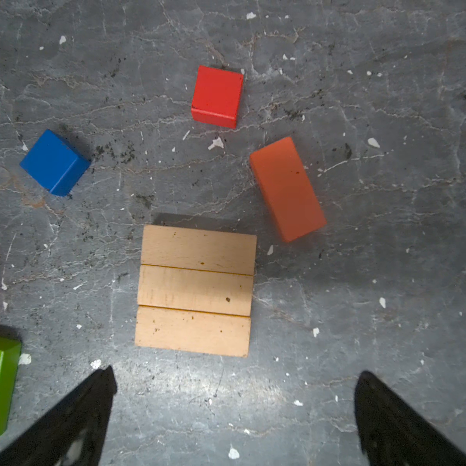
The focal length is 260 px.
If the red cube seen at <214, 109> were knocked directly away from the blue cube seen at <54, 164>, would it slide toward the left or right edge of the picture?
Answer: right
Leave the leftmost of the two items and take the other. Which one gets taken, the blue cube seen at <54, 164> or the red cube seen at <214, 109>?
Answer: the red cube
